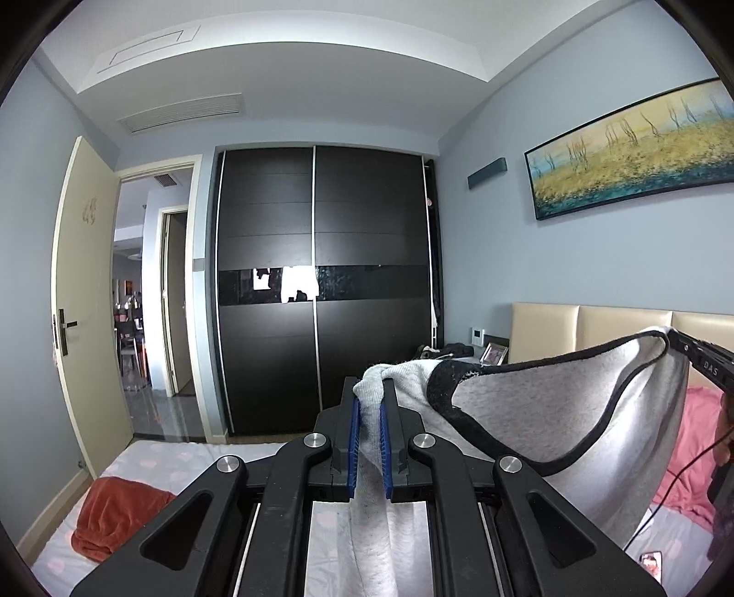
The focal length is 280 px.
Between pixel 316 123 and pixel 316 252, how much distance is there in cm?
107.4

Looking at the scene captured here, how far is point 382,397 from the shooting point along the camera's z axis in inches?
4.17

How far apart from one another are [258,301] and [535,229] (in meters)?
1.81

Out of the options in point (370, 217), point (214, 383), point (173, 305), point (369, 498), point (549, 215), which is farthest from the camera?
point (173, 305)

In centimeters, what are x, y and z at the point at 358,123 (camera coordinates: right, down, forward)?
(-3.7, -148.2, 193.2)

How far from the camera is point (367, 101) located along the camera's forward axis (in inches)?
64.33

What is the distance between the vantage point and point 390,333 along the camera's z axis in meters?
2.10

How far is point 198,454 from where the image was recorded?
0.82 meters

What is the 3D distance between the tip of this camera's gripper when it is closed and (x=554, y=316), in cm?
129.3

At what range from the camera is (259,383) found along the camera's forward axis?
6.189ft

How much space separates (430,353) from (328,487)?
190.3 centimetres

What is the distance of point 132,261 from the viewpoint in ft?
10.01

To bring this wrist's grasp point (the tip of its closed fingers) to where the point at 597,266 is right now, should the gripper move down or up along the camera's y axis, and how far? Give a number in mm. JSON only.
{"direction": "up", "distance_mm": 205}

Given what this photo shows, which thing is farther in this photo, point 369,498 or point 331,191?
point 331,191

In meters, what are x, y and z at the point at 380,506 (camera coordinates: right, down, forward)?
(0.006, 0.076, 0.086)

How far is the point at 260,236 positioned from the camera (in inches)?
74.03

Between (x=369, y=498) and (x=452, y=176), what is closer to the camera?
(x=369, y=498)

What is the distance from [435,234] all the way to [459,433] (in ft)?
7.46

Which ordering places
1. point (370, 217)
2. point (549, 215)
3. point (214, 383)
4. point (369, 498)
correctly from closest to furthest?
point (369, 498) → point (549, 215) → point (214, 383) → point (370, 217)

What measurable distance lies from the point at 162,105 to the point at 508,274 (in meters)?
2.62

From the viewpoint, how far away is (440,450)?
0.224 feet

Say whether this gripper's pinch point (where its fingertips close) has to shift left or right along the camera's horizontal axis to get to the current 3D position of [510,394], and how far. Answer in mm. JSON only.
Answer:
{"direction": "right", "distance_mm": 58}

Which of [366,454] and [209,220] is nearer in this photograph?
[366,454]

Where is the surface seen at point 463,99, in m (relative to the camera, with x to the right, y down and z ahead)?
(0.708, -1.464, 1.503)

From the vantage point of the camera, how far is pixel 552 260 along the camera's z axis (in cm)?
116.3

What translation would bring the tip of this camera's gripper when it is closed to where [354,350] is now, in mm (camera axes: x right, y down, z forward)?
(-67, 294, 1915)

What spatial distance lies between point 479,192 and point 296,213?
131.2 cm
